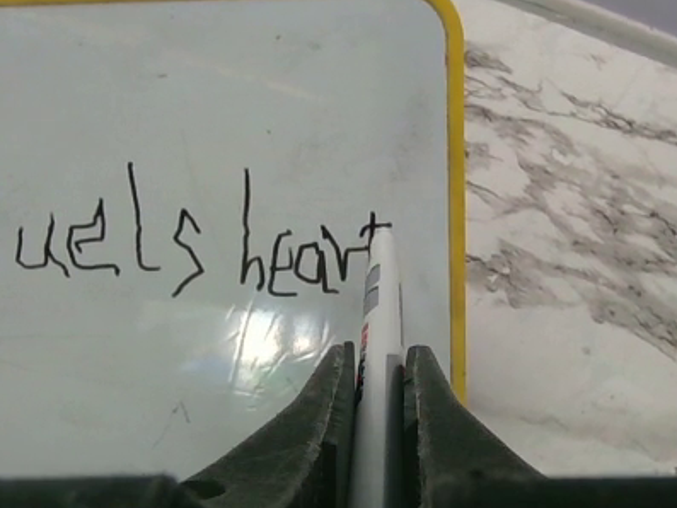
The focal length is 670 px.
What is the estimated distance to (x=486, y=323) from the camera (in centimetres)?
35.2

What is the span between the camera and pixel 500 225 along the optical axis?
0.390 m

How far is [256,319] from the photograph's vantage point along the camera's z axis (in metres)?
0.255

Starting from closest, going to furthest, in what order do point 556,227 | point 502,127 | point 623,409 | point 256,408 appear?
point 256,408
point 623,409
point 556,227
point 502,127

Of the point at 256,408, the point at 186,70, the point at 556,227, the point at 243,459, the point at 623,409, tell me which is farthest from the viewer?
the point at 556,227

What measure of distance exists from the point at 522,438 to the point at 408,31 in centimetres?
19.7

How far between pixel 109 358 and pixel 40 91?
0.324 ft

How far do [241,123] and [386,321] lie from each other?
11.0 cm

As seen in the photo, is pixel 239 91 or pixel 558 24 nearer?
pixel 239 91

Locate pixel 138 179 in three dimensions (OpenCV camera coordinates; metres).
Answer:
(-0.069, -0.026, 0.243)

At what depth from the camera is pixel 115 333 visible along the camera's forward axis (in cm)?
26.0

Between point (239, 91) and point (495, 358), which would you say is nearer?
point (239, 91)

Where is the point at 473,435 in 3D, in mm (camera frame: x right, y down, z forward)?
(19, 25, 91)

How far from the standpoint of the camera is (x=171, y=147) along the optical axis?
0.240 meters

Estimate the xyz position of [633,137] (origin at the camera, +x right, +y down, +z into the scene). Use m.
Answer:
(0.195, -0.077, 0.424)

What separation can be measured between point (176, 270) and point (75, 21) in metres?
0.089

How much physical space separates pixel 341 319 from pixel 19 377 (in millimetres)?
126

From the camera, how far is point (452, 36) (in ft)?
0.727

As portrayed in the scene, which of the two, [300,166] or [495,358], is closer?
[300,166]

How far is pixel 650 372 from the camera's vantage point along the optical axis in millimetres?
325

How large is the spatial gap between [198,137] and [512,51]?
1.056 ft

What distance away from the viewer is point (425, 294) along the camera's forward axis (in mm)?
248

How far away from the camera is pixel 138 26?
0.751 feet
